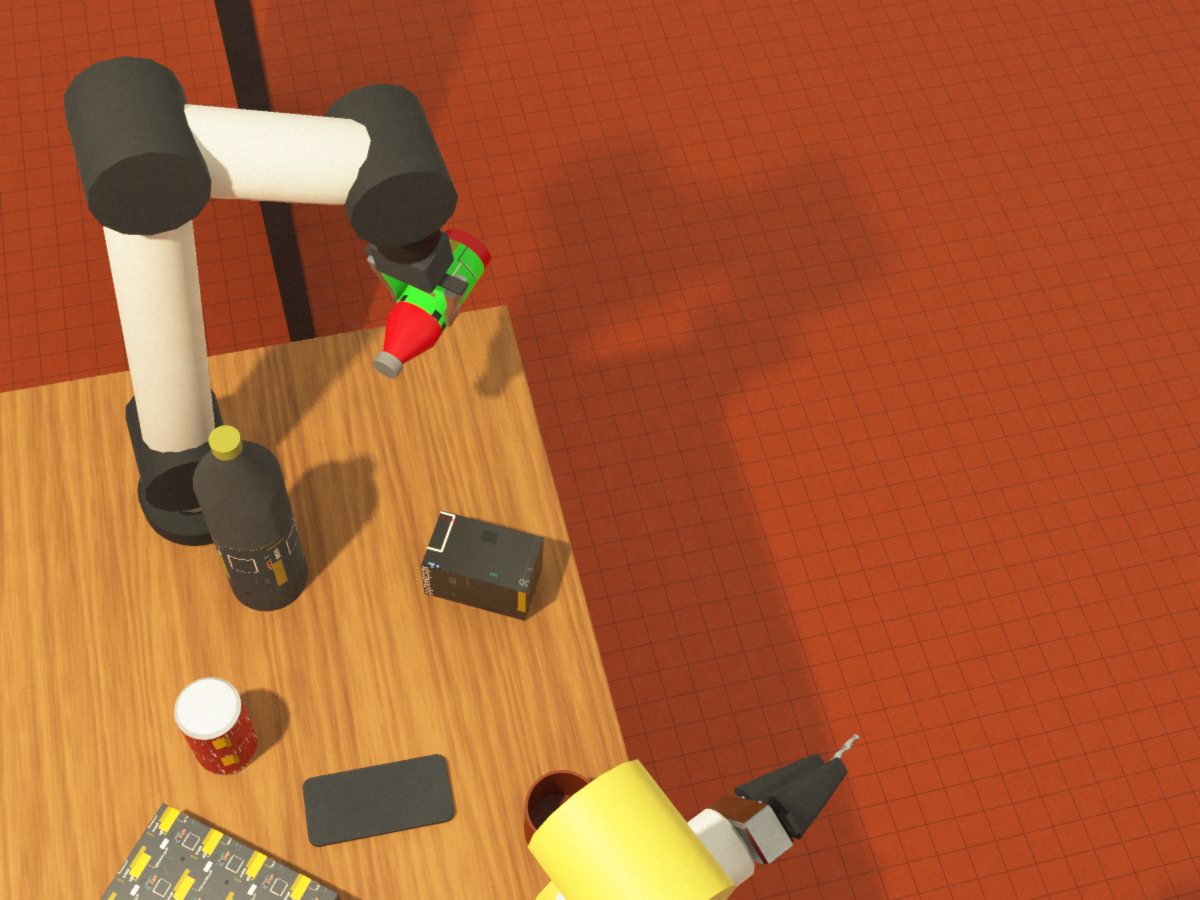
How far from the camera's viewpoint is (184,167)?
1217 millimetres

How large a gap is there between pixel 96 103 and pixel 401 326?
424 millimetres

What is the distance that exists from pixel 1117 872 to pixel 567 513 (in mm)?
1124

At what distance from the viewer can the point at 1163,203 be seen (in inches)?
126.38

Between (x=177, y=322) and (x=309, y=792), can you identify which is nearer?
(x=177, y=322)

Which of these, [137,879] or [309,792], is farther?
[309,792]

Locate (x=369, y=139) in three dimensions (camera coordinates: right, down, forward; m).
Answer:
(-0.205, -0.276, 1.327)

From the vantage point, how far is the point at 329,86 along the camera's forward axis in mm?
3251

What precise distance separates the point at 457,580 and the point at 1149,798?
4.863 feet

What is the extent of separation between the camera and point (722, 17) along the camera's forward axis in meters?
3.419

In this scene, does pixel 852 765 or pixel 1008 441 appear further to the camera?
pixel 1008 441

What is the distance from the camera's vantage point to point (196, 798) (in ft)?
5.178

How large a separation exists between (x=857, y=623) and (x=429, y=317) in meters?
1.363

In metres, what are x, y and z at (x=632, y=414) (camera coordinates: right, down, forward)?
(0.063, -0.068, 2.874)

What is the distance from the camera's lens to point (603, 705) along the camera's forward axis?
165.4 centimetres

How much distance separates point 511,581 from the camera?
5.374 feet

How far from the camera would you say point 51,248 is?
117.99 inches
